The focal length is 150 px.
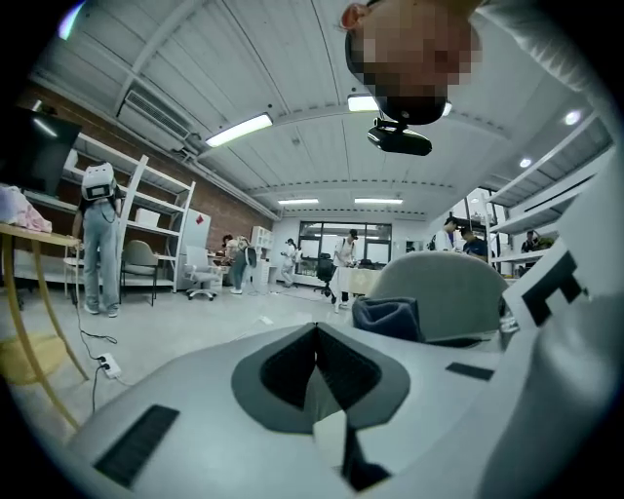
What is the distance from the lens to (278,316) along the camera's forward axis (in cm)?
206.2

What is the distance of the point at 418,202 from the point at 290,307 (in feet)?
15.415

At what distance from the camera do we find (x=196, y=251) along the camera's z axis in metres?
2.306

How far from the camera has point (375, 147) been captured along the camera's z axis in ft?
7.491

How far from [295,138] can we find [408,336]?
3088mm

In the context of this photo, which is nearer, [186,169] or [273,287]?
[186,169]

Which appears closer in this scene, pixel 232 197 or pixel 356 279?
pixel 356 279

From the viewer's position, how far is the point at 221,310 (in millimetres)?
1856

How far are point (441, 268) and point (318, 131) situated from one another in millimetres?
2778

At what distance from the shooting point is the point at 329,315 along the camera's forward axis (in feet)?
7.707

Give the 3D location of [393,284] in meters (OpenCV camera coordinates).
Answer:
(0.147, 0.064, 0.249)

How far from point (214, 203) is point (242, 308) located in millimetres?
2960

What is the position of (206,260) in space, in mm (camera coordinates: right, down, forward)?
(-2097, 216, 2503)

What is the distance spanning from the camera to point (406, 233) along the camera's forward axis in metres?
4.737

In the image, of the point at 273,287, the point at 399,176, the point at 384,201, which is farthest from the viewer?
the point at 273,287

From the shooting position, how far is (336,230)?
5.448 meters

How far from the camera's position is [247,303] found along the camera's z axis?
7.895 ft
